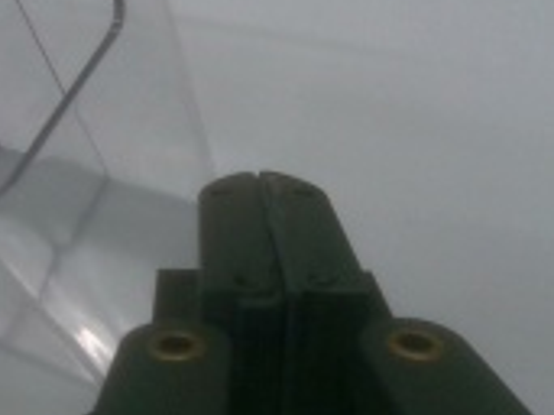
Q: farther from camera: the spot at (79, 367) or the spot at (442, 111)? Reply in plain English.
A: The spot at (442, 111) is further away.
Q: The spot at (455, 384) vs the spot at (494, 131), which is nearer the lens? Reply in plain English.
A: The spot at (455, 384).
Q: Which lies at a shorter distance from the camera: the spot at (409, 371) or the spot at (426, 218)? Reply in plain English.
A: Looks like the spot at (409, 371).
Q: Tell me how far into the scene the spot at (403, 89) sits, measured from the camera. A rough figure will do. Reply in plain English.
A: The spot at (403, 89) sits about 220 millimetres away.
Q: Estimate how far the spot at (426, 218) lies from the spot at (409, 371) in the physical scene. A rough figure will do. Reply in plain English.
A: 129 millimetres or so.
